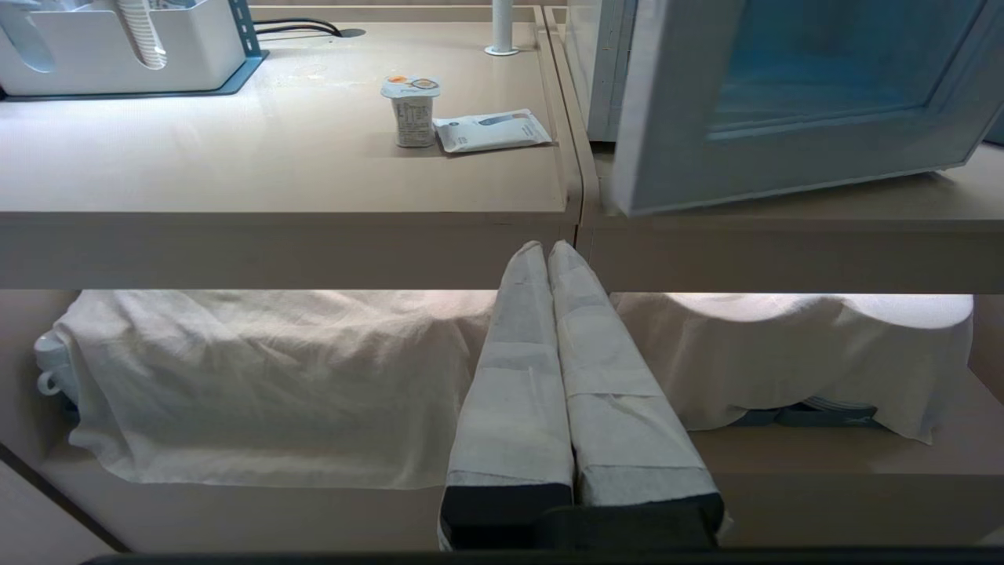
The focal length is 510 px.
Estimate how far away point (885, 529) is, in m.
0.93
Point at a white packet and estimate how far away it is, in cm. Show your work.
Position in the image: (503, 130)
Opposite edges: (439, 136), (542, 125)
Apparent size = sqrt((542 - 439)^2 + (136 - 125)^2) = 104 px
Physical size: about 12.1 cm
Depth = focal length * physical size / apparent size = 510 * 12.1 / 104 = 59.3 cm
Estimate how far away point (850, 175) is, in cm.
50.7
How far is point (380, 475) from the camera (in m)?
0.81
